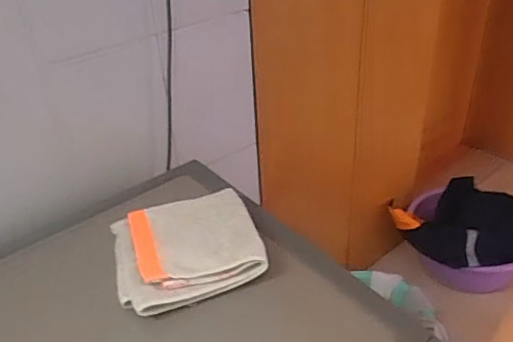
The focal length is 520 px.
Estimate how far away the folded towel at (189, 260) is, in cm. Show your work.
Edge pixels: (116, 283), (265, 245)
Physical span ~ 21.1 cm
Span in the image = sqrt((265 - 116)**2 + (283 - 245)**2) = 154 px
Distance = focal length * physical span / span in the image = 520 * 21.1 / 154 = 71.2 cm
